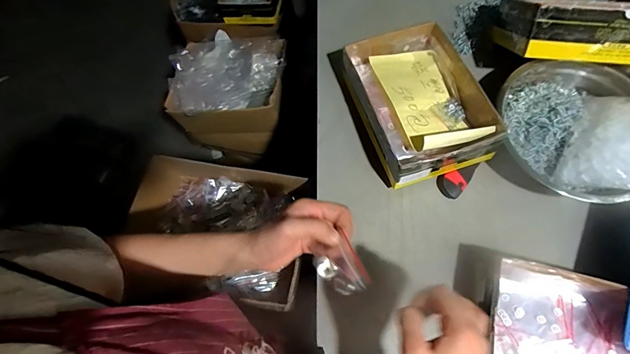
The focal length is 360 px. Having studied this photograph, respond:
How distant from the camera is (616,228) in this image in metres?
0.506

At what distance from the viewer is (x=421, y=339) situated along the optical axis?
1.082ft

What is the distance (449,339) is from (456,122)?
0.373m

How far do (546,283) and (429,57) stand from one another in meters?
0.412

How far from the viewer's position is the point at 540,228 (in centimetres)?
55.3

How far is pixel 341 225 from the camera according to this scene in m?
0.412

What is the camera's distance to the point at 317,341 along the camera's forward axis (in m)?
0.489

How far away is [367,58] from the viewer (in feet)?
2.085

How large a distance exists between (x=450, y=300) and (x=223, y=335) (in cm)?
21.8

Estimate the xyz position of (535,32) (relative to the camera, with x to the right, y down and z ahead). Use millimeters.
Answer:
(329, -216, 538)

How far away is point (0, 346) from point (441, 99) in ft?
2.016

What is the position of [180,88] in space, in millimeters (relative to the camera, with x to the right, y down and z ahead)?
(-369, -245, 993)

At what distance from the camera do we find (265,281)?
25.39 inches

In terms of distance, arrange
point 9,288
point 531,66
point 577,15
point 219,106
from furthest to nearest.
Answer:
point 219,106 → point 531,66 → point 577,15 → point 9,288

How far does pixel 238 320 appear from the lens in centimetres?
36.4

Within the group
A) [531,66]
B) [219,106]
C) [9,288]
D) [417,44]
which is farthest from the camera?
[219,106]

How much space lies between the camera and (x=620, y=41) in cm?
53.0

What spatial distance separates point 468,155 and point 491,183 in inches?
3.41

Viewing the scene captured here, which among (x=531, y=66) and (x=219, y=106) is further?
(x=219, y=106)

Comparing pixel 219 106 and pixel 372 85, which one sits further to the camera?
pixel 219 106

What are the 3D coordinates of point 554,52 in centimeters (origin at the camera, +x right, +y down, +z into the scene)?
(36.9, -19.2, 55.7)

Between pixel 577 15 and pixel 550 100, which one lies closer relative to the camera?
pixel 577 15

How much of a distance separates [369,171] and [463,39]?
33.7 cm
